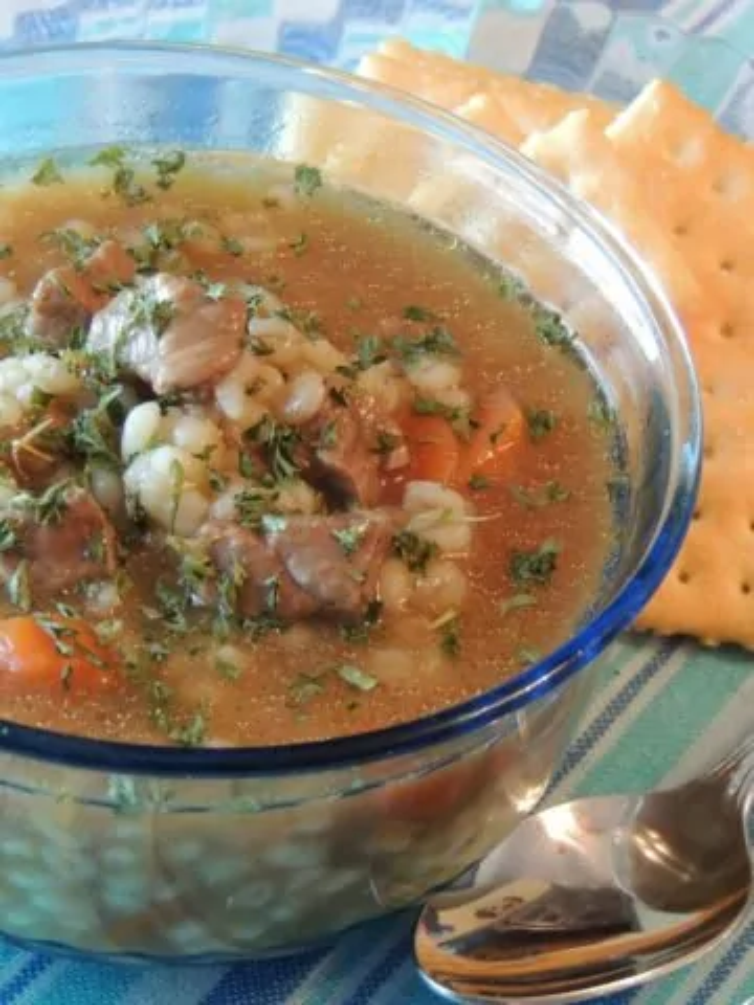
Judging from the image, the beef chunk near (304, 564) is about 2.1cm long.
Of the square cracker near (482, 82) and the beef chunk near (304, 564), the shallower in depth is the beef chunk.
